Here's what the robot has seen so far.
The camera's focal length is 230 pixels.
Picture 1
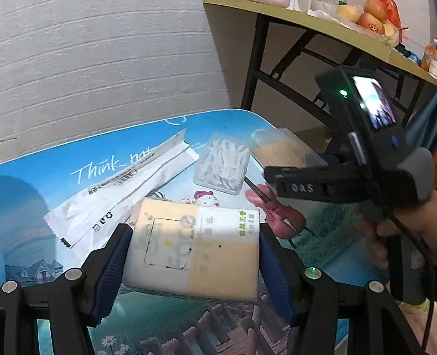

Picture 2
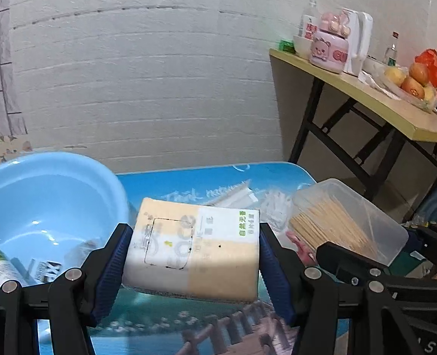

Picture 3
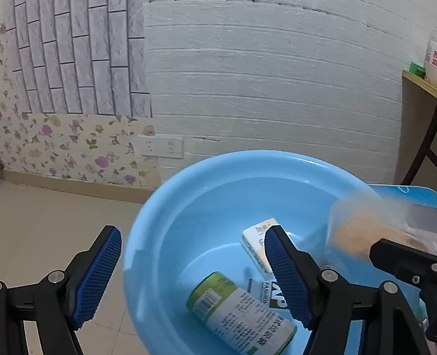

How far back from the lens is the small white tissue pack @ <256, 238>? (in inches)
10.0

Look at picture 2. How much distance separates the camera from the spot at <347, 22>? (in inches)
18.0

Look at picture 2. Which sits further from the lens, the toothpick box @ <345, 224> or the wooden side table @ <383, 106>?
wooden side table

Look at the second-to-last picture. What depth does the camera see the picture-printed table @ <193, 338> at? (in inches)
7.9

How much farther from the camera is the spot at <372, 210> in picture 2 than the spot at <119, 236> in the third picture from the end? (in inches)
2.4

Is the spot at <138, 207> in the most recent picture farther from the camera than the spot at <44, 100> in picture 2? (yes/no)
Yes

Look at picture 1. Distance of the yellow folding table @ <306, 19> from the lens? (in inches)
13.3

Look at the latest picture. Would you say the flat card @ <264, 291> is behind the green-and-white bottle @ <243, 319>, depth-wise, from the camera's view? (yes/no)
Yes

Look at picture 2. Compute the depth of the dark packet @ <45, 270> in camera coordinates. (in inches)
8.5

